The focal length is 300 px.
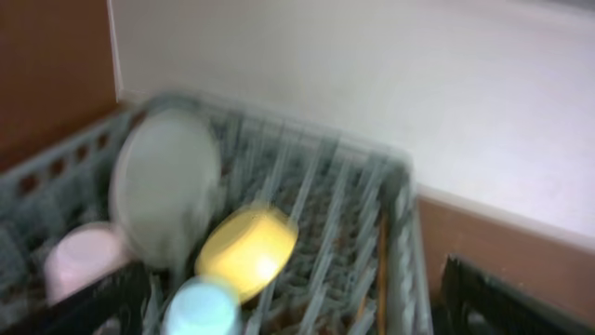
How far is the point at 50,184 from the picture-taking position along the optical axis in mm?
369

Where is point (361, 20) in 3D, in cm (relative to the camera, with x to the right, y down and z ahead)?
(10.7, -25.1, 51.2)

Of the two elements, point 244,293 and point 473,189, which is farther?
point 473,189

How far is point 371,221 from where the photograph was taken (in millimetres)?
451

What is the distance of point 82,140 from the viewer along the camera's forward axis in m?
0.407

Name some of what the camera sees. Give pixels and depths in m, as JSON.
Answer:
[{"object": "blurred blue cup", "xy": [200, 307], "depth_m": 0.251}]

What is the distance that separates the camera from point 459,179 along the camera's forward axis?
0.630m

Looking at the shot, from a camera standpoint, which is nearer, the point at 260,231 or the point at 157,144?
the point at 260,231

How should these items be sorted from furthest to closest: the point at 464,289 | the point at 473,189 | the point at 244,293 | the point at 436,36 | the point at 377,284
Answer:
the point at 473,189 → the point at 436,36 → the point at 377,284 → the point at 244,293 → the point at 464,289

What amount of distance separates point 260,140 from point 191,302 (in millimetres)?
365

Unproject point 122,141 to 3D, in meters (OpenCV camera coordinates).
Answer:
(-0.275, -0.041, 0.468)

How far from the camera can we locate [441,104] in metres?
0.556

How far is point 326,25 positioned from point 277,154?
0.246 m

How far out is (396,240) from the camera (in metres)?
0.447

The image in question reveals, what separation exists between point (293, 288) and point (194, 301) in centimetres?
16.2

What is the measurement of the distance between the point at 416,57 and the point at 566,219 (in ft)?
1.549

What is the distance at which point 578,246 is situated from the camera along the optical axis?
1.976ft

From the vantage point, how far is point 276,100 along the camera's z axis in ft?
2.071
